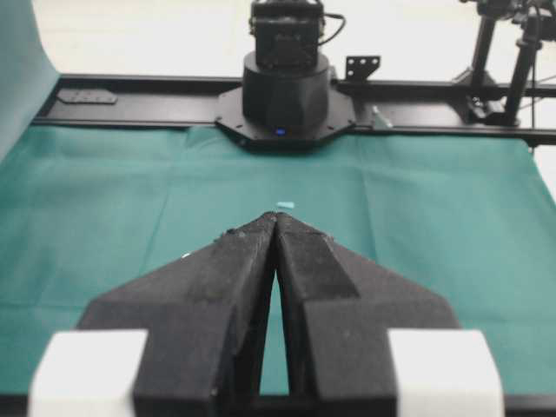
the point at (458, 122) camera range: 808 millimetres.
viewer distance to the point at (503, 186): 669 millimetres.
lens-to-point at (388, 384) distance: 51 millimetres.
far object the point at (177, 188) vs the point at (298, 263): The point at (177, 188).
